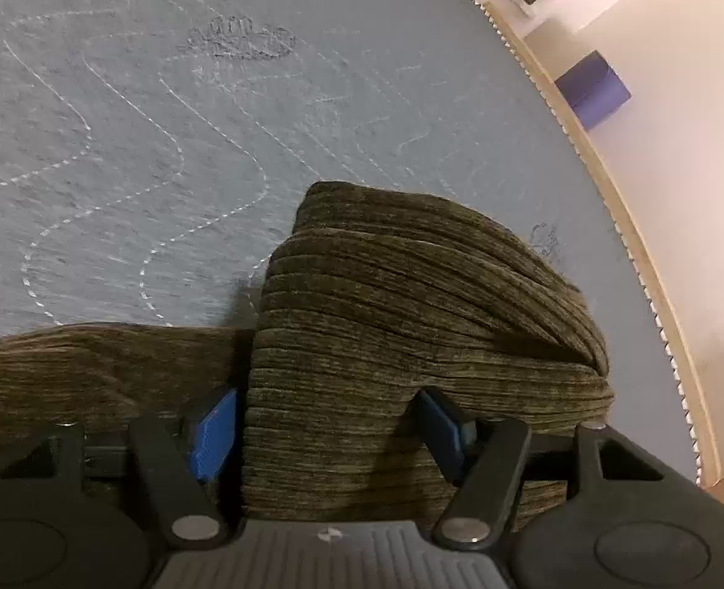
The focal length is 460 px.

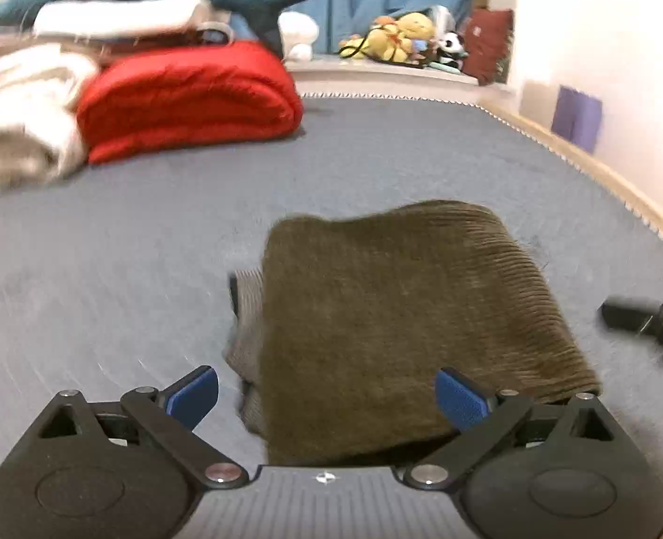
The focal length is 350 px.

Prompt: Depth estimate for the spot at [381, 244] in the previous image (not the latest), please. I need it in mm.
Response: Approximately 142 millimeters.

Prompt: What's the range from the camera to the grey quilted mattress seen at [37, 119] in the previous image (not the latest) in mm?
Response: Approximately 175 millimeters.

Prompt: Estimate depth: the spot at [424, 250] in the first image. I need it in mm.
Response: Approximately 142 millimeters.

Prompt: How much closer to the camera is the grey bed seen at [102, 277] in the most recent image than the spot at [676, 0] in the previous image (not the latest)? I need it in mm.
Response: 668 millimeters.

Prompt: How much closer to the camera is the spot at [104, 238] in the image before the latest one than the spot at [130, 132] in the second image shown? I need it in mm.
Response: 587 millimeters.

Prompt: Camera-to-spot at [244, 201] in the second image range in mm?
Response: Approximately 587 millimeters.

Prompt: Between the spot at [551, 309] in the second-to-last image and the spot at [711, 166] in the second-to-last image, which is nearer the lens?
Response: The spot at [551, 309] in the second-to-last image.

